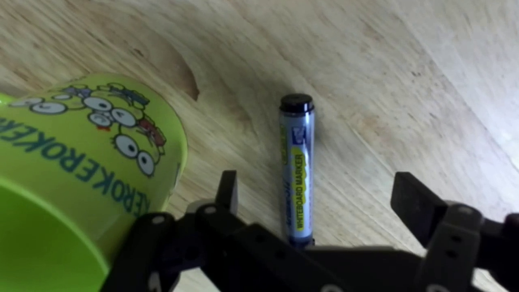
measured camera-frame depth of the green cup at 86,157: 10.1 centimetres.
